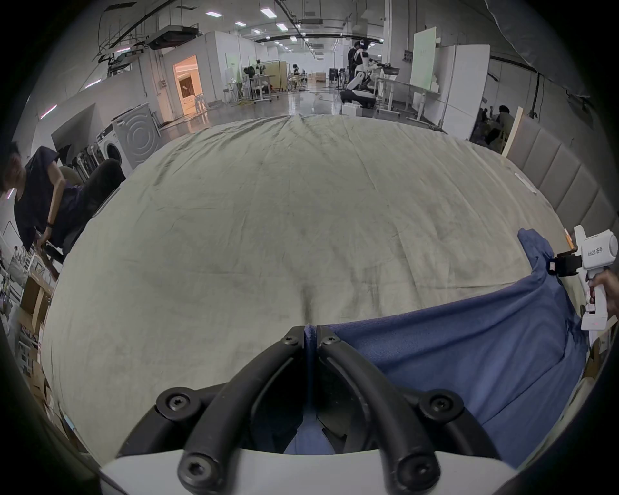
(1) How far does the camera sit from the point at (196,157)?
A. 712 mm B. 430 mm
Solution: B.
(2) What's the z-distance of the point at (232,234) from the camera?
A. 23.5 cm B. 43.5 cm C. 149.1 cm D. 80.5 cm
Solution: A.
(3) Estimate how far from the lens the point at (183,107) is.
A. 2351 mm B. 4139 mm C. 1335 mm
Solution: B.
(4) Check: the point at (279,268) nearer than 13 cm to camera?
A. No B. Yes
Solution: A.
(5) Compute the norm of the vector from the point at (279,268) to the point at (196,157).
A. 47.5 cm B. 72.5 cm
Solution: A.
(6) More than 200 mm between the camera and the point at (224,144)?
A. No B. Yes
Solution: B.
